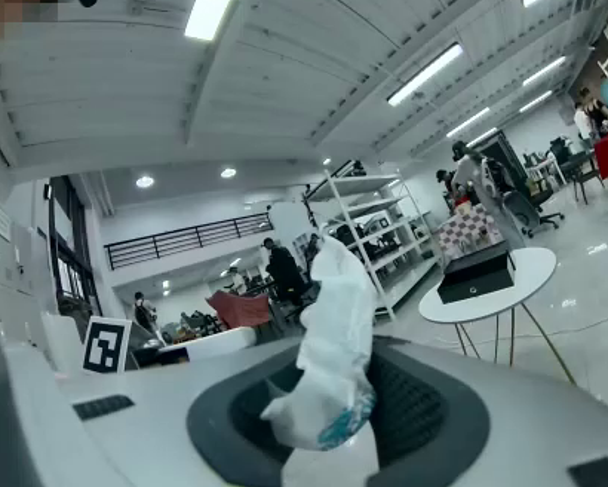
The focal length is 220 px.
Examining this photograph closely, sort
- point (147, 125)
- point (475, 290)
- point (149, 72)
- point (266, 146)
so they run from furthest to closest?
point (266, 146) → point (147, 125) → point (149, 72) → point (475, 290)

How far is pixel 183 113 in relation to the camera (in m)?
2.173

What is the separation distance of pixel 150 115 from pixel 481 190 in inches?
144.90

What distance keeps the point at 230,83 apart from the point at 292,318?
11.492ft

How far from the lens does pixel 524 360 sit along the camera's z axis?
875 mm

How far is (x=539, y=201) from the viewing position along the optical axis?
2041 millimetres

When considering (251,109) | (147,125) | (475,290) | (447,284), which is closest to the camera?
(475,290)

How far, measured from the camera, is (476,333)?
4.530 ft

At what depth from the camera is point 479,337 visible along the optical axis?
1.317 metres

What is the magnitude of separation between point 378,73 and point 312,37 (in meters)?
1.170

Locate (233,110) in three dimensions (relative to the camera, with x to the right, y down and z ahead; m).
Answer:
(-0.904, -1.592, 2.439)

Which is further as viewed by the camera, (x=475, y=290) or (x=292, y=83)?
(x=292, y=83)

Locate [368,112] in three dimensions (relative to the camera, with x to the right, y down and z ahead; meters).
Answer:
(1.095, -2.314, 3.418)

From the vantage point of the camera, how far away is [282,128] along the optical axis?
3.157 meters

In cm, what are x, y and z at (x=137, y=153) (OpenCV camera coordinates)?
(-207.4, -102.8, 233.0)

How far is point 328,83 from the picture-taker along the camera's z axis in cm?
248.2

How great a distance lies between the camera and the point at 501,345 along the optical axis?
1.099 meters

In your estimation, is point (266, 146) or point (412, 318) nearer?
point (412, 318)

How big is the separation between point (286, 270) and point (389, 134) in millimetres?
3773

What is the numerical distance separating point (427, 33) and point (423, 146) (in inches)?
157.79

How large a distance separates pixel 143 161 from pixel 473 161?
12.698 feet

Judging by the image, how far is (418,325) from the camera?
2082mm

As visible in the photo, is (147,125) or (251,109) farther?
(251,109)
